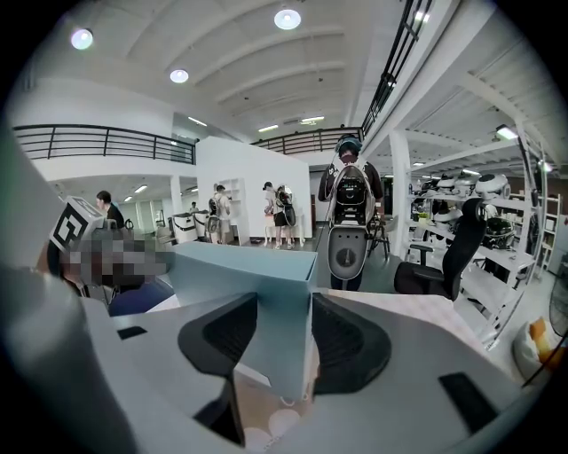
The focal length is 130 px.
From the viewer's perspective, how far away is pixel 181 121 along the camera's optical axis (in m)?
3.332

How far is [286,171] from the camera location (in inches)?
113.91

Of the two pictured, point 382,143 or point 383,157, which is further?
point 383,157

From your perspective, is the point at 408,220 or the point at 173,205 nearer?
the point at 408,220

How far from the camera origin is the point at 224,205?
3.095 meters

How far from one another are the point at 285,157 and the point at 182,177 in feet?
10.186

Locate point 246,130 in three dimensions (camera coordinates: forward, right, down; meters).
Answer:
(5.137, -1.803, -4.284)

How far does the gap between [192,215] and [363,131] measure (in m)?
5.230

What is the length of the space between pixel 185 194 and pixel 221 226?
3.976m

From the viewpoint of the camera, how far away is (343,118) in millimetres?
4527

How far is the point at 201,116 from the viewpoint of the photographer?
326.9 centimetres

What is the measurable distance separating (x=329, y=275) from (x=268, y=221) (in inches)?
67.29

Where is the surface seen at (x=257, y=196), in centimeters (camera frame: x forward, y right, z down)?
(313.8, -69.0, -72.1)

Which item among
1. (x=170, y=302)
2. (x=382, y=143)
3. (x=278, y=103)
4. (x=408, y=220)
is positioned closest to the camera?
(x=170, y=302)

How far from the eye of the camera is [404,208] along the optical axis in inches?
66.57

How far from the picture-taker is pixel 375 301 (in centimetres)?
39.7

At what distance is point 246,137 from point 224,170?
128.60 inches

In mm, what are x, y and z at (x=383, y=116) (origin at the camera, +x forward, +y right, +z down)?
(1539, 1595, -1807)

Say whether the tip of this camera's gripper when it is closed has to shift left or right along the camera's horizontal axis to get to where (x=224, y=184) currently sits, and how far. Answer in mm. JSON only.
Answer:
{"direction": "left", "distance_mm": 1554}

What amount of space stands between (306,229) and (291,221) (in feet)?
1.694

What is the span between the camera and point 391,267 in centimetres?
162.1

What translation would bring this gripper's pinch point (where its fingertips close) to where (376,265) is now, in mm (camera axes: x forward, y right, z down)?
(1636, 1347, 531)

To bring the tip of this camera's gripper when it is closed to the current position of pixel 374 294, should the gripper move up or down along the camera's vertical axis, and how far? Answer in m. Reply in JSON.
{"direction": "down", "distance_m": 0.212}

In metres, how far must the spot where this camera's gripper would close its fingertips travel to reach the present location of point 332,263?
1.035

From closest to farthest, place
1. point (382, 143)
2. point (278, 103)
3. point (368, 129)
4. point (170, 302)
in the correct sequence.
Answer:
point (170, 302) → point (382, 143) → point (368, 129) → point (278, 103)

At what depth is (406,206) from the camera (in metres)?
1.671

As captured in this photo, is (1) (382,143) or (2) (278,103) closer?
(1) (382,143)
